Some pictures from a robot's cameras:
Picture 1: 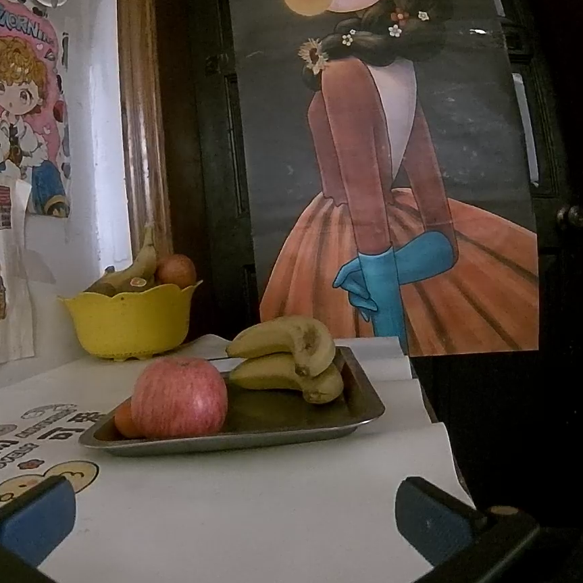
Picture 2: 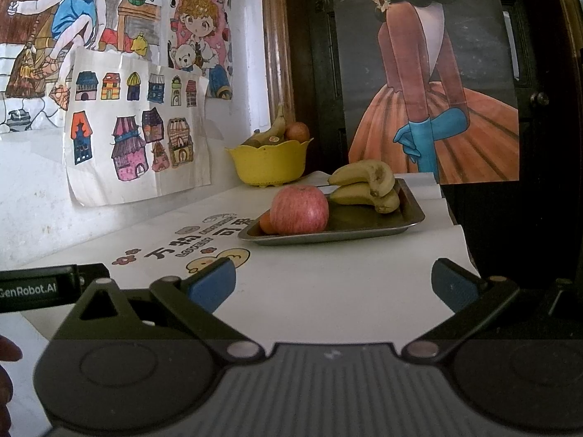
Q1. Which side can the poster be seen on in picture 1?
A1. Right

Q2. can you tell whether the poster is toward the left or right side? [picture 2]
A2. Right

